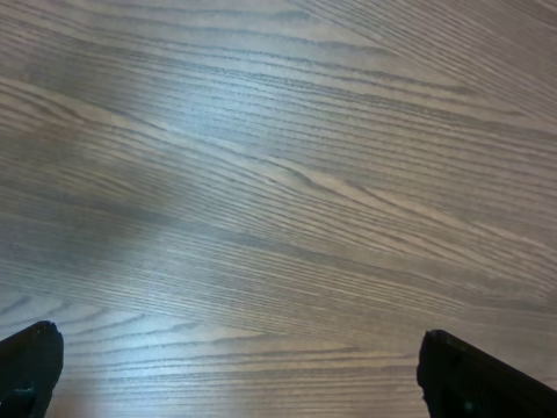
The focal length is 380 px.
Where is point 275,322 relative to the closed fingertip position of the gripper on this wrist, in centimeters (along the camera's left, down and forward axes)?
(-0.7, 7.7, 27.5)

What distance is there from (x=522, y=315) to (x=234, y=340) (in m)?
0.36

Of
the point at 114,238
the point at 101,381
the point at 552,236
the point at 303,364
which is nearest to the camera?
the point at 114,238

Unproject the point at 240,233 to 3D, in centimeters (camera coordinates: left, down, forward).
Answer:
(3.4, 2.2, 33.6)

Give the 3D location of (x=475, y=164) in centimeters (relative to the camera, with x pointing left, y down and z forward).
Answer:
(-20.1, -4.6, 40.7)

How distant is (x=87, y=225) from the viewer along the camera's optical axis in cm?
28.9

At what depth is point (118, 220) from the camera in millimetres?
297

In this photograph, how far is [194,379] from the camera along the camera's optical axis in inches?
13.94

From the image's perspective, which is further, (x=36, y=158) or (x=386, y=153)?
(x=386, y=153)

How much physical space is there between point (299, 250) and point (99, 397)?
228 mm

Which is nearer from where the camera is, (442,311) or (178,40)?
(178,40)

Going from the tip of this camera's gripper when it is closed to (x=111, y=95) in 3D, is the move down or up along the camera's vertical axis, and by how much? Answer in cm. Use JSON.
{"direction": "up", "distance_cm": 12.0}

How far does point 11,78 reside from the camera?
0.818 ft

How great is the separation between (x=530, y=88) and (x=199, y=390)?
45.1 centimetres

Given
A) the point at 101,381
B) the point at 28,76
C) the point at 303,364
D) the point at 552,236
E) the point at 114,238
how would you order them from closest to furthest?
the point at 28,76 < the point at 114,238 < the point at 101,381 < the point at 303,364 < the point at 552,236

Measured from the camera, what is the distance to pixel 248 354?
1.208 ft

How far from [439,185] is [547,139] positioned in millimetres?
141

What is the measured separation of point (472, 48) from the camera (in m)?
0.37

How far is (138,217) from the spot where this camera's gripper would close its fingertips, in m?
0.23

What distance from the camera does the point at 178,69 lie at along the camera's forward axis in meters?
0.29

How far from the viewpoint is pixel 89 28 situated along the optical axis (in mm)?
260

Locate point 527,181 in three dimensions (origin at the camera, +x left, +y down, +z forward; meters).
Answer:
(-0.271, -0.030, 0.437)

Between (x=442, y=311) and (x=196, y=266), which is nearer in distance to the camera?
(x=196, y=266)

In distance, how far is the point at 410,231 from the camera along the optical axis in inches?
15.71

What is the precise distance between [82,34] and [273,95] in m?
0.15

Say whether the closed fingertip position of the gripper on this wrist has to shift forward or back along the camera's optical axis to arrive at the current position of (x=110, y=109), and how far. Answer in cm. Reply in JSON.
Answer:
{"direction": "forward", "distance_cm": 18.2}

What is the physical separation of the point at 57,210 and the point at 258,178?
165mm
